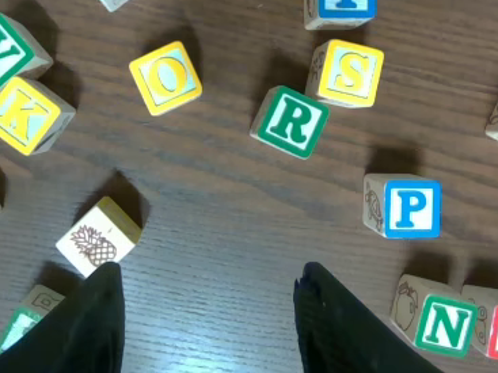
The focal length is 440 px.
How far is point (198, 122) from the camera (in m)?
0.255
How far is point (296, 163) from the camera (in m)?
0.257
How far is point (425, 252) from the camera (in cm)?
26.1
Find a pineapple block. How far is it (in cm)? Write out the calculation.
Pixel: (102, 238)
Opposite edges: (74, 265), (125, 215)
Size in pixels = √((125 - 74)² + (265 - 215)²) = 71 px
Real size ≈ 3.6 cm
Distance from the camera = focal length × real size / size in pixels = 440 × 3.6 / 71 = 22.3 cm
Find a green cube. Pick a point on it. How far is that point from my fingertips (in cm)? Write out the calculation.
Where the fingertips would meet: at (202, 287), depth ≈ 9.5 cm
Green cube: at (289, 122), depth ≈ 22.6 cm
Forward = object depth - fingertip depth = 22.6 - 9.5 = 13.1 cm
Right of the fingertips ≈ 4.3 cm
Down from the fingertips ≈ -3.8 cm
Distance = √(forward² + right² + down²) = √(13.1² + 4.3² + (-3.8)²) = 14.3 cm
